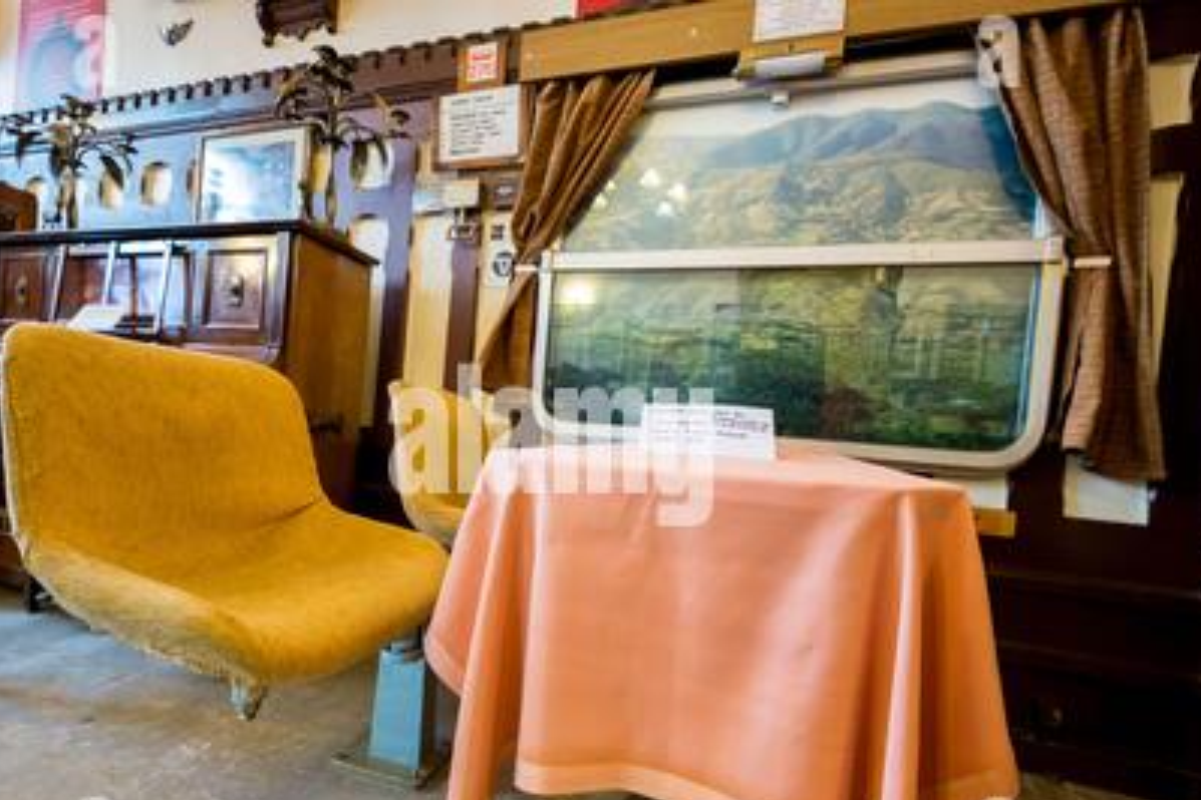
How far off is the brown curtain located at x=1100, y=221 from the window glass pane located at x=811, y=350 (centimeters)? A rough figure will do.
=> About 61cm apart.
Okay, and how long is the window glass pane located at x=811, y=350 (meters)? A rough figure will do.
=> It's 1.14m long.
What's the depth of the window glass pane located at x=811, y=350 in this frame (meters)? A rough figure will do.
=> Close to 1.83m.
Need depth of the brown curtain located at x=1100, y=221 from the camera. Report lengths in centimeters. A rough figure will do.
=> I'd estimate 155cm.
